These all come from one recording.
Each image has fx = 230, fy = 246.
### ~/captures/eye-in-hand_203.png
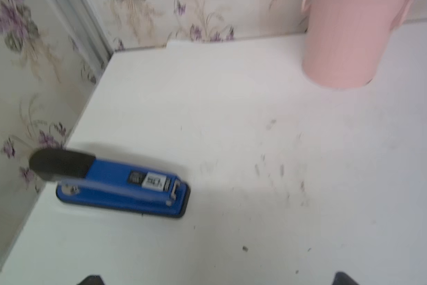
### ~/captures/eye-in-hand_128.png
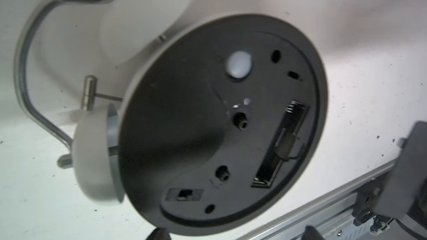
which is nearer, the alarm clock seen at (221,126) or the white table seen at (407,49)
the alarm clock

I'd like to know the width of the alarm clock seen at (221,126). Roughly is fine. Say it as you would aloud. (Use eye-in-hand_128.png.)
nine centimetres

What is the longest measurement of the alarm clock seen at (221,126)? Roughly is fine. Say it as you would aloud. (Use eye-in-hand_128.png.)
seventeen centimetres

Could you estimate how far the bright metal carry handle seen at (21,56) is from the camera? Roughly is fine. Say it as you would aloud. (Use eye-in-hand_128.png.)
eleven centimetres

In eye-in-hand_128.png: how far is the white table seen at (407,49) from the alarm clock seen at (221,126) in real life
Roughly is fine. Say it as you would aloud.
twenty-five centimetres

